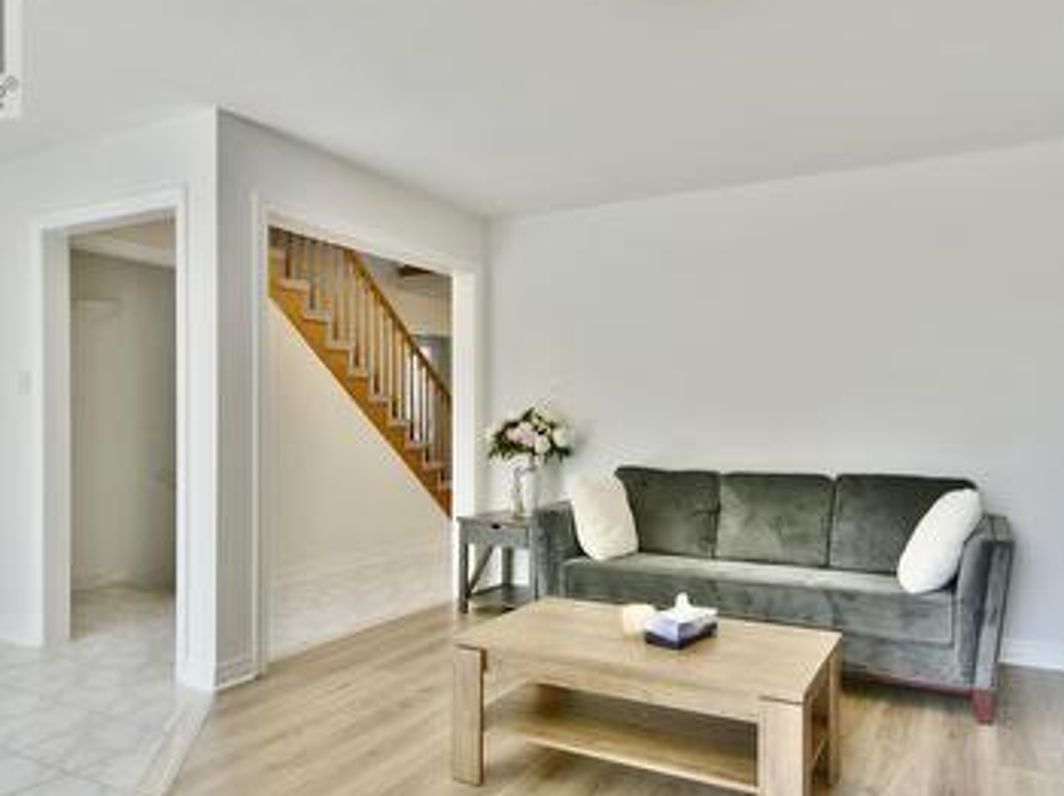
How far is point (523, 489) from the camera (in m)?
4.479
